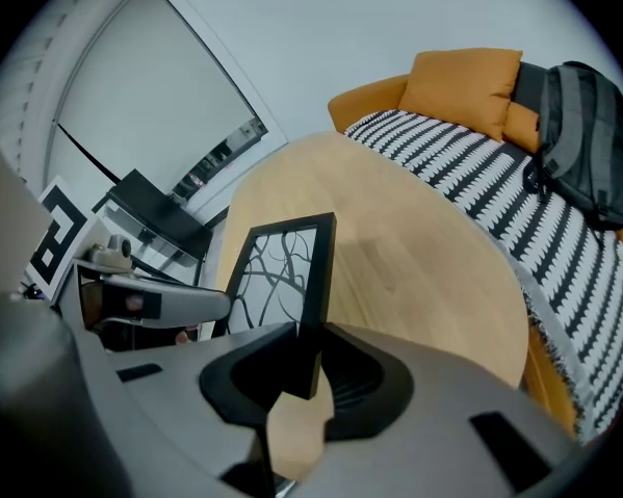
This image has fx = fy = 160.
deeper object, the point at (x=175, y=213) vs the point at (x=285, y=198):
the point at (x=175, y=213)
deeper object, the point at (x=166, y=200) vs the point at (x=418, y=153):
the point at (x=166, y=200)
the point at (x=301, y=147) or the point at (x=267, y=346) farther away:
the point at (x=301, y=147)
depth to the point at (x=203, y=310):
10 cm
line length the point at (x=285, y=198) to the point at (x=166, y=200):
164 cm
